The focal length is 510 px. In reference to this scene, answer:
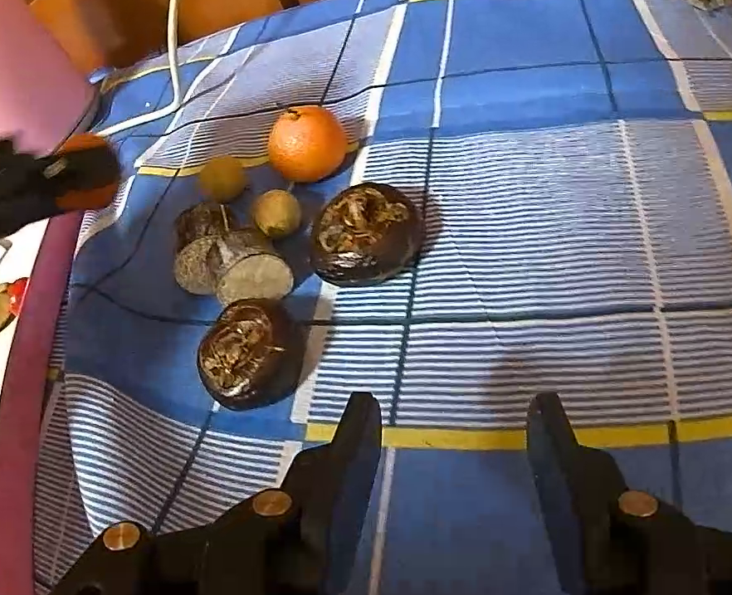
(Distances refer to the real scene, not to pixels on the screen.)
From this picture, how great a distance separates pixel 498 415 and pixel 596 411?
0.032 meters

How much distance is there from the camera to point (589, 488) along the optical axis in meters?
0.081

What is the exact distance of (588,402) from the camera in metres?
0.151

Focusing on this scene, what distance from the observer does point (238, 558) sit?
69 mm

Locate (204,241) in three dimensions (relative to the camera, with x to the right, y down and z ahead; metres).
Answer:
(-0.071, -0.023, 0.215)

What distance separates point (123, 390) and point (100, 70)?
0.495 m

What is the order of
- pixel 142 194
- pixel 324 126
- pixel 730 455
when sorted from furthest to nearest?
pixel 142 194 → pixel 324 126 → pixel 730 455

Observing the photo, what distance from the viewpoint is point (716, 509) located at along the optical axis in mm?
115

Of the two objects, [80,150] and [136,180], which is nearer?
[80,150]

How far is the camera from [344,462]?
0.093m

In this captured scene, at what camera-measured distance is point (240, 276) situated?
0.205m

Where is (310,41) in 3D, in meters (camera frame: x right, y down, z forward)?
(-0.048, -0.192, 0.353)

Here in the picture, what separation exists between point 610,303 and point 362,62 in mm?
228

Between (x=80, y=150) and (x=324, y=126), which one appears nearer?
(x=80, y=150)

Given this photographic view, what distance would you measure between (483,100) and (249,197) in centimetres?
13.5

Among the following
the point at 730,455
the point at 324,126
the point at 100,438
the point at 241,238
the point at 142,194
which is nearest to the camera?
the point at 730,455

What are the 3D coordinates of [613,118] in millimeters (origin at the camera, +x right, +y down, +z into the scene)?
(117, -86, 213)

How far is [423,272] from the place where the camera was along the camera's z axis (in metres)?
0.203

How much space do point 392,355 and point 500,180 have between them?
0.093m

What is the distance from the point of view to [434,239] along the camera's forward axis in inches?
8.28

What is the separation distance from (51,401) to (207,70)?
290 millimetres

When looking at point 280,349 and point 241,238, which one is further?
point 241,238

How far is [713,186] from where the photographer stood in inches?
6.85
